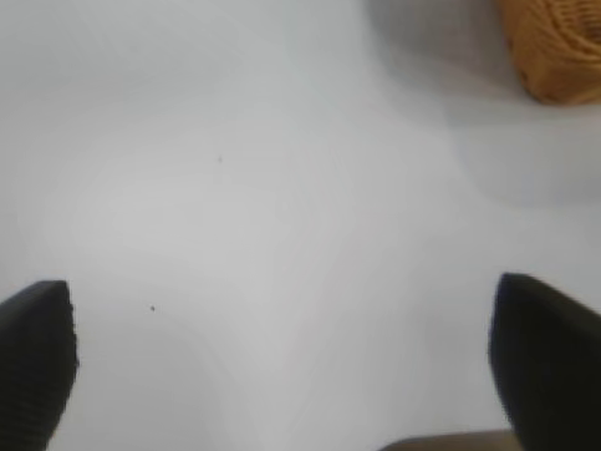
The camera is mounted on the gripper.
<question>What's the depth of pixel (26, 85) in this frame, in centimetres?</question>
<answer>40.9 cm.</answer>
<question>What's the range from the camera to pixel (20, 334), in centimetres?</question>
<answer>I'd say 10.1 cm.</answer>
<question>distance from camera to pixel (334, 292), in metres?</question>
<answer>The depth is 0.382 m.</answer>
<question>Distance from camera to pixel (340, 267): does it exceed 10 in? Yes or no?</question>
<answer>Yes.</answer>
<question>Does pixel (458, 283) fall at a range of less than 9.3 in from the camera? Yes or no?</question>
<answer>No.</answer>
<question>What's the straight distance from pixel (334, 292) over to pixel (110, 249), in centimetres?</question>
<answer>It's about 13.4 cm.</answer>
